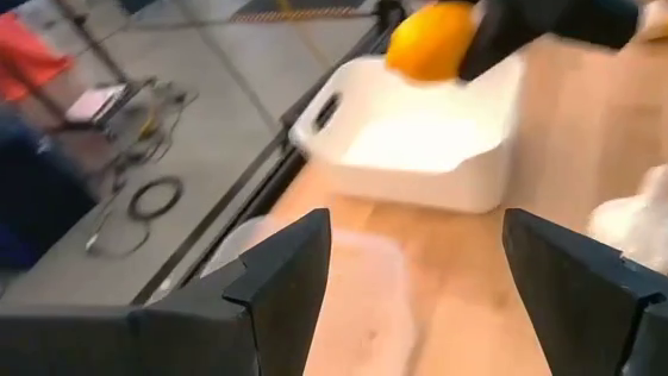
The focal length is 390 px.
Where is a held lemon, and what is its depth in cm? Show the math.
Position in the image: (431, 39)
Endpoints: (391, 41), (470, 41)
Span in pixels = 470 - 391 = 79 px
Real span: about 5.7 cm
Depth = focal length * real span / span in pixels = 390 * 5.7 / 79 = 28.1 cm
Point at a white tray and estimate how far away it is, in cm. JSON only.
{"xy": [410, 151], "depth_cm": 41.9}
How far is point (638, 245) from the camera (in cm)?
25.1
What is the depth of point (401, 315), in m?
0.292
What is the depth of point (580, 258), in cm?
7.5
